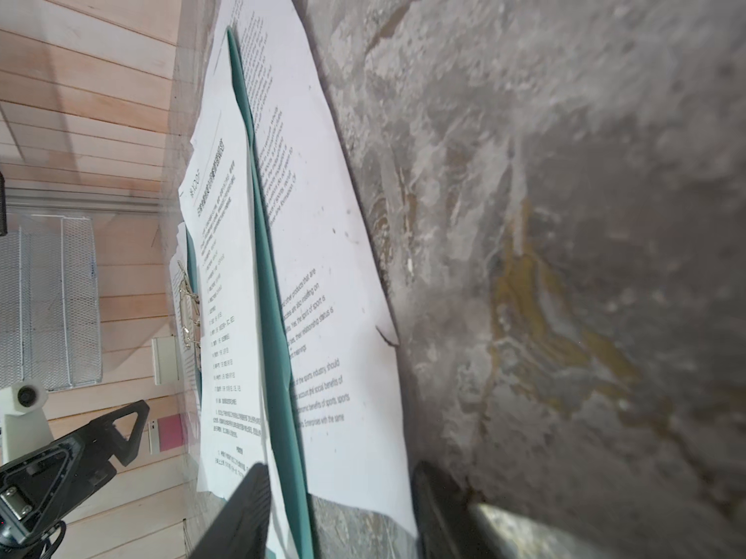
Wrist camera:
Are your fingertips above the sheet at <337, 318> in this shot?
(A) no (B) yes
(A)
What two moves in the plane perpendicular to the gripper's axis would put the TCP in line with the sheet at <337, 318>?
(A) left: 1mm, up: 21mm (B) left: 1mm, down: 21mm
(A)
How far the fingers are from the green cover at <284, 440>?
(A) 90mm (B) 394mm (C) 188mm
(A)
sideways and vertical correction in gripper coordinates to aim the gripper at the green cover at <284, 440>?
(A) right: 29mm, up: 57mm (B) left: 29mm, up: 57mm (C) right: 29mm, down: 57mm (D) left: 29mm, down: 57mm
(D)
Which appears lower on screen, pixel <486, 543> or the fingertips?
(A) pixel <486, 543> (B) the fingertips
(A)
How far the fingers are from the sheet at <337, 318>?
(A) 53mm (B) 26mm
(A)
